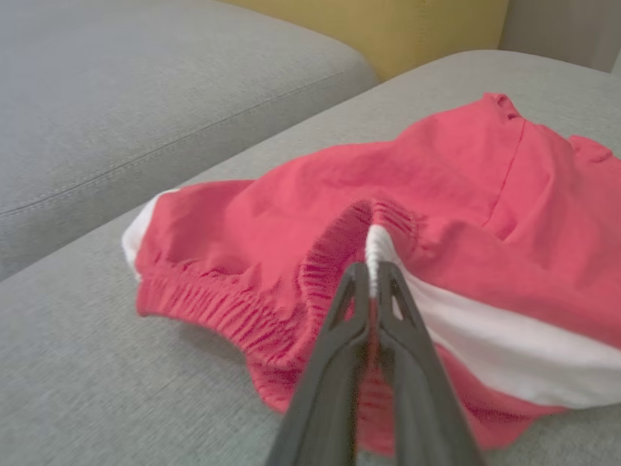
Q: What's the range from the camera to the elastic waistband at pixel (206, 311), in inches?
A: 6 in
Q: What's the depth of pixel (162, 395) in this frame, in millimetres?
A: 161 mm
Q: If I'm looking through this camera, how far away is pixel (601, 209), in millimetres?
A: 192 mm
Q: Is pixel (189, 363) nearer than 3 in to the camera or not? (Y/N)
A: N
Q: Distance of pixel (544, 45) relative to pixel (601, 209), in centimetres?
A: 66 cm
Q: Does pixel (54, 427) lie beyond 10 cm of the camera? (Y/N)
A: Y
